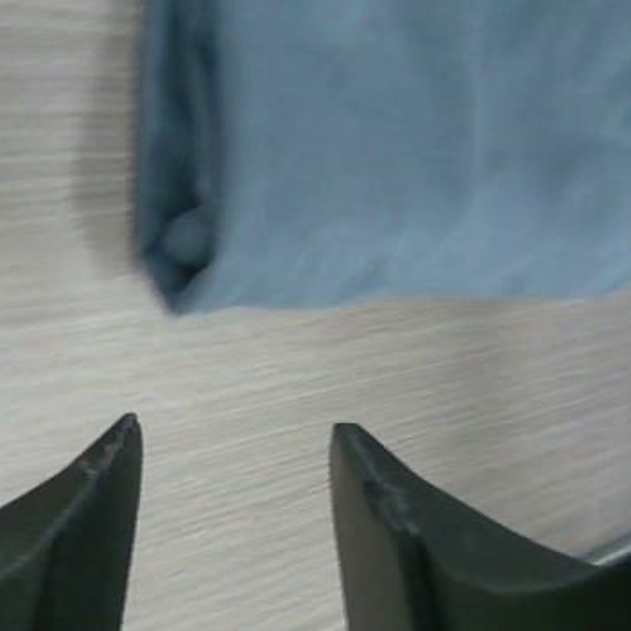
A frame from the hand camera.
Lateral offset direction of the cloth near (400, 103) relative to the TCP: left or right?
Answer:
Right
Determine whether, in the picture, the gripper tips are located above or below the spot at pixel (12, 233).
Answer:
Below
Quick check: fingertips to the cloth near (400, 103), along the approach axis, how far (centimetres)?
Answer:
15.0 cm
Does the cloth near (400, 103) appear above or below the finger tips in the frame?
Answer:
Above
